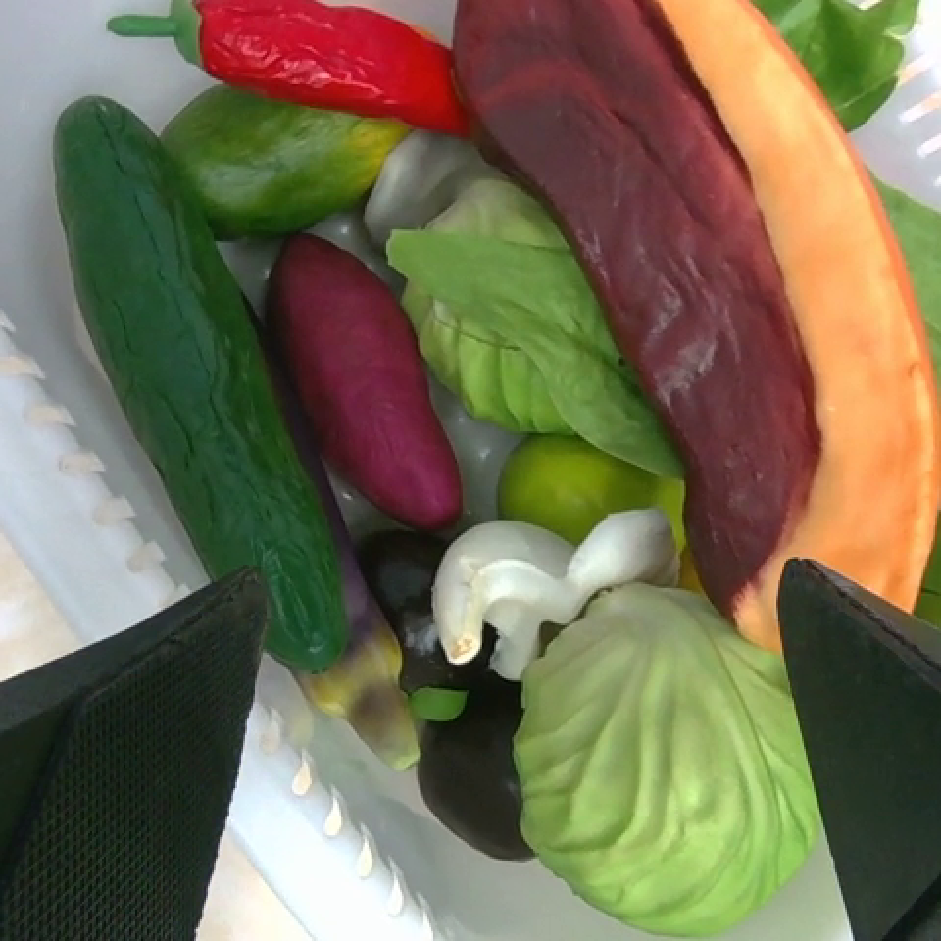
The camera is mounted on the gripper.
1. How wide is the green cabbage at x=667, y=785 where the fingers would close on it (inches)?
3.6 inches.
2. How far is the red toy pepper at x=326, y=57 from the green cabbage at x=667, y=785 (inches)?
8.8 inches.
